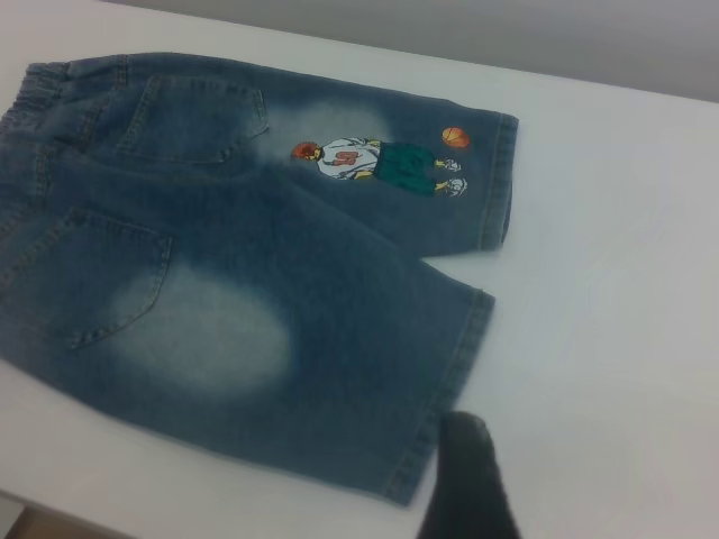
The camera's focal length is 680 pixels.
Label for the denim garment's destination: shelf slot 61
Q1. Compute the depth of the hems at (479, 307) in camera coordinates. Round it. Reply in plain English.
A1. Roughly 56 centimeters from the viewpoint.

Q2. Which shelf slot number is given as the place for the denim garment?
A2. Slot 61

Q3. depth check: point (644, 478) vs point (191, 256), which is farther
Reply in plain English.
A3. Point (191, 256), it's more distant.

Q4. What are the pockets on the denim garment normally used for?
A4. Holding small personal items

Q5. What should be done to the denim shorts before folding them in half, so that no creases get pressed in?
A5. Smooth them out flat

Q6. Range to the hem at (448, 371)? Round it. Reply in plain English.
A6. Maybe 52 centimeters.

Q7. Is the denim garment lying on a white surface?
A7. Yes, it is

